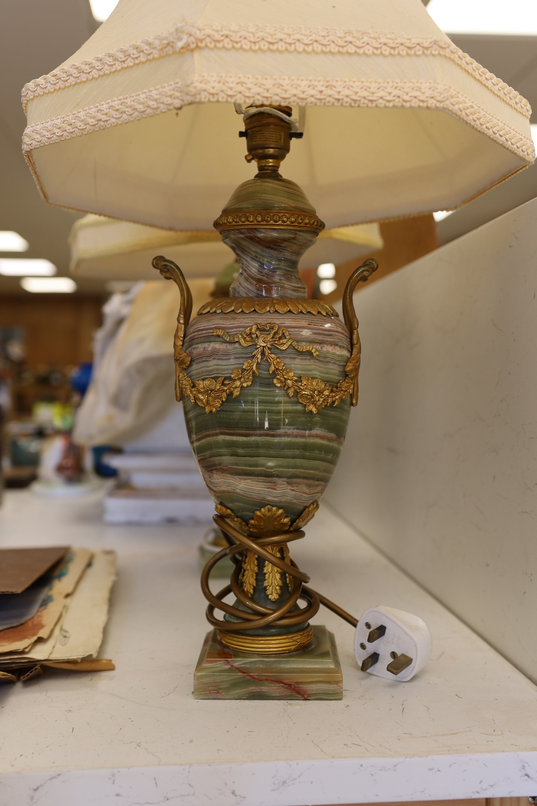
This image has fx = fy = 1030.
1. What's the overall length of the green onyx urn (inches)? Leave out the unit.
14.1
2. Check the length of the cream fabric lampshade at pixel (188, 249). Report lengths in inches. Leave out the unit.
12.6
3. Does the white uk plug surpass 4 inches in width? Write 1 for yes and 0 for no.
0
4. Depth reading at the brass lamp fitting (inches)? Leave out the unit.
28.1
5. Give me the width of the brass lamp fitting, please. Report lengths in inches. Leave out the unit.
1.4
